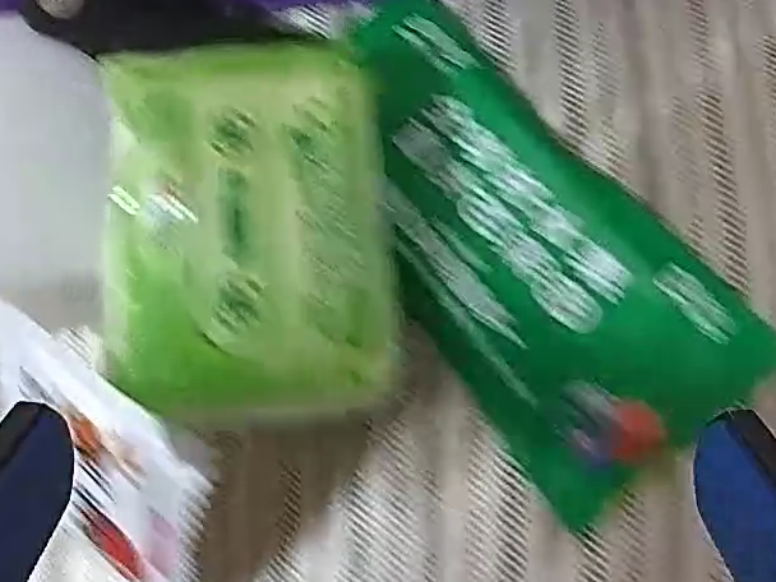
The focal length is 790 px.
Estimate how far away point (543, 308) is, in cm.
15.3
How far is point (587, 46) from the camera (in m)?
0.175
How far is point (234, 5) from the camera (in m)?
0.200
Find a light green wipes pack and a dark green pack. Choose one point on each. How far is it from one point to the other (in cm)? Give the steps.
Light green wipes pack: at (252, 231), depth ≈ 14.1 cm
Dark green pack: at (559, 255), depth ≈ 15.5 cm
Gap in the image plane ≈ 5.9 cm
Depth gap = 15.5 - 14.1 = 1.4 cm
Distance = √(gap in the image plane² + depth gap²) = √(5.9² + 1.4²) = 6.1 cm
